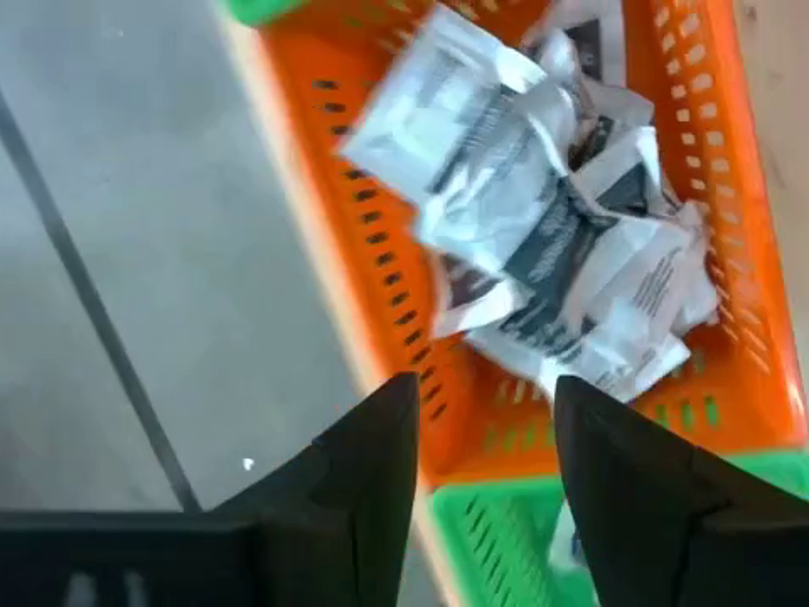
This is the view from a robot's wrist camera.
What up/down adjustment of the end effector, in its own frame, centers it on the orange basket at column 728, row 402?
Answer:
0.020 meters down.
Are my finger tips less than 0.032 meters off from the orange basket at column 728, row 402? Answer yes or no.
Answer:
No.
